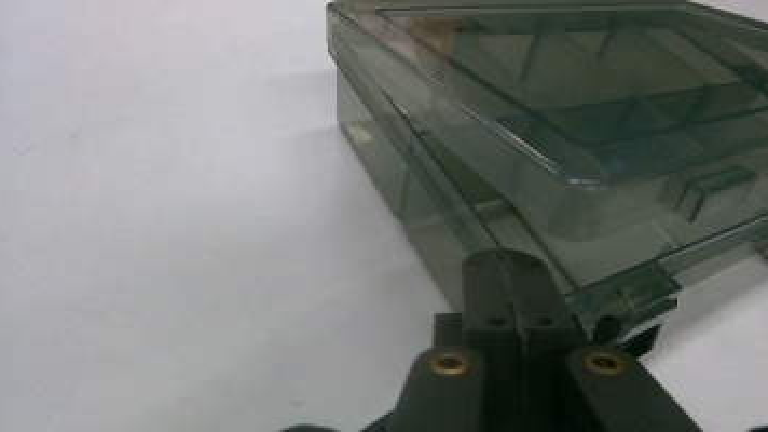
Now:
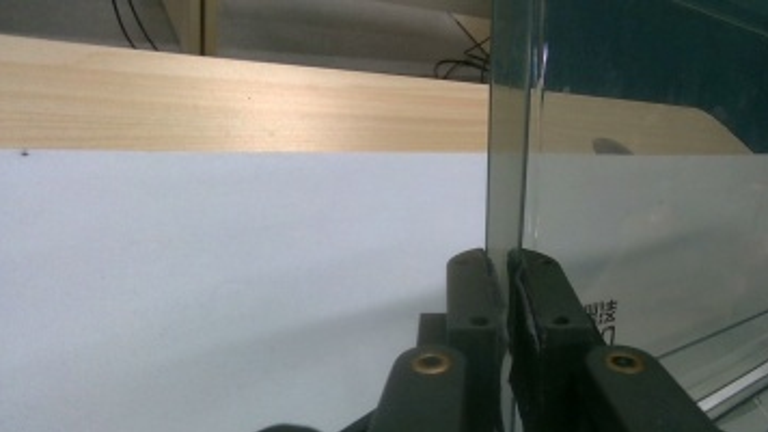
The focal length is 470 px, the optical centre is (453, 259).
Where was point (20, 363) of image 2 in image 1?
[36, 28]
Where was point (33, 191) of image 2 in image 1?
out of view
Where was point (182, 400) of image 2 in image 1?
[138, 50]
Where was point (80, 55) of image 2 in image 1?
out of view
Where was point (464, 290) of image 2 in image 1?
on the gripper
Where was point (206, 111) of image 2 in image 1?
out of view
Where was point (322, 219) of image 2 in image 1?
out of view
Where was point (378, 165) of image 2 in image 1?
out of view
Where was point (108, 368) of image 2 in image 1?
[91, 35]
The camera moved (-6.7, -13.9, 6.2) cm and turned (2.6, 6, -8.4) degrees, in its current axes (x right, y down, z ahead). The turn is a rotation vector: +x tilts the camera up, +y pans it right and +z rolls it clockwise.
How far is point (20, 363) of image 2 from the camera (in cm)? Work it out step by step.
In image 1: (36, 28)
Lens distortion: small
With the camera's turn undone = (36, 28) rotated by (-2.6, -6, 8.4) degrees = (-7, -34)
Disparity in y = -34 - 363 = -397 px
Pixels from centre = -34 - 259 = -293 px
Depth = (focal length × move down - pixels from centre × move ahead) / disparity = (470 × (-13.9) - (-293) × 6.2) / (-397) = (-6533 - (-1816.6)) / (-397) = -4716.4 / (-397) = 11.9 cm
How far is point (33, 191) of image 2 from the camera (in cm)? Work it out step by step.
In image 1: out of view, so can't triangulate
Estimated depth ≈ 14.6 cm
